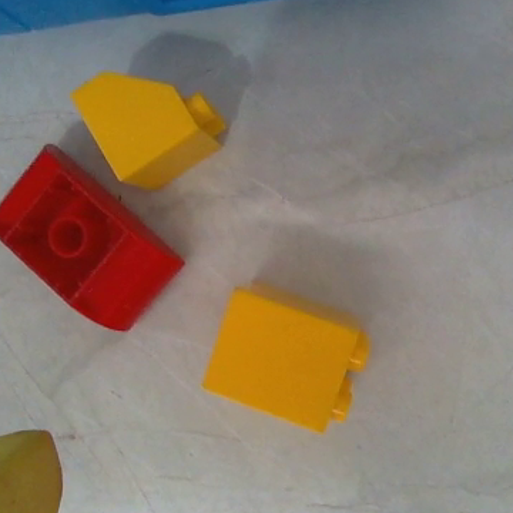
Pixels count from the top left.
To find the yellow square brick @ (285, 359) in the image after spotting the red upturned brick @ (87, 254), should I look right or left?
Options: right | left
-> right
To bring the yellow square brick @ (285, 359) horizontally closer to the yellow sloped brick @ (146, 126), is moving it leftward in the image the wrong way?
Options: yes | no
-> no
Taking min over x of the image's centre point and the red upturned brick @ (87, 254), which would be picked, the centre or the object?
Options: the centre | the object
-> the object
